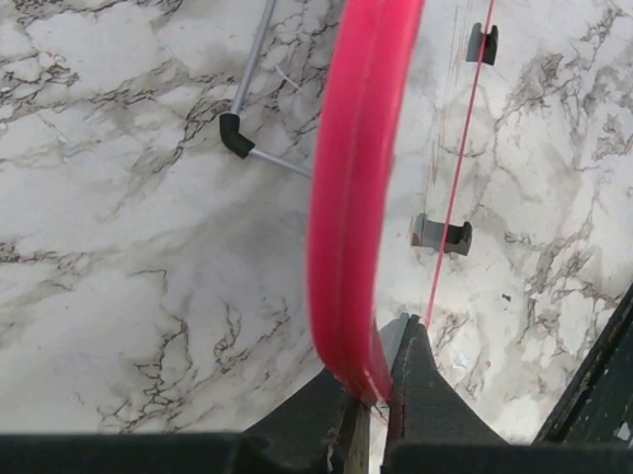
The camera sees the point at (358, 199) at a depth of 6 centimeters.
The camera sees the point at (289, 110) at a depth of 34 centimeters.
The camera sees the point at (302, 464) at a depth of 4 centimeters.
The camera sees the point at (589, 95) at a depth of 49 centimeters.
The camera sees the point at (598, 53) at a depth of 52 centimeters.
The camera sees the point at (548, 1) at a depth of 49 centimeters.
